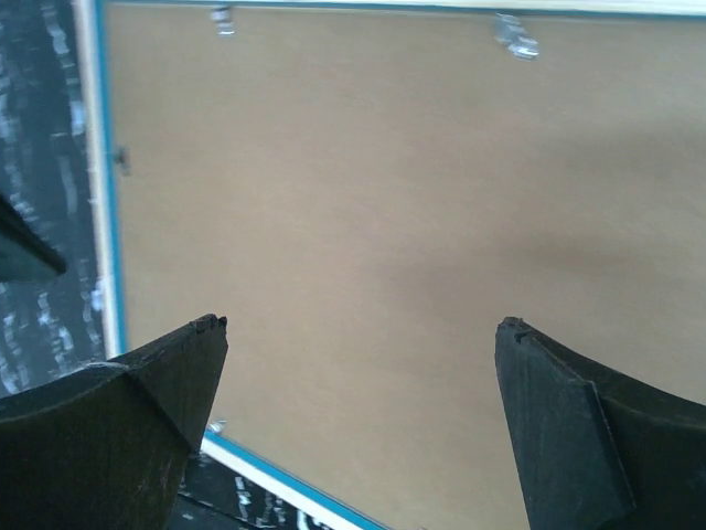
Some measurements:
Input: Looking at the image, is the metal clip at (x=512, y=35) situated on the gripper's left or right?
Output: right
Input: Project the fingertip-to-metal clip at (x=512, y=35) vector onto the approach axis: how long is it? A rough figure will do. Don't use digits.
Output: one hundred thirty-five millimetres
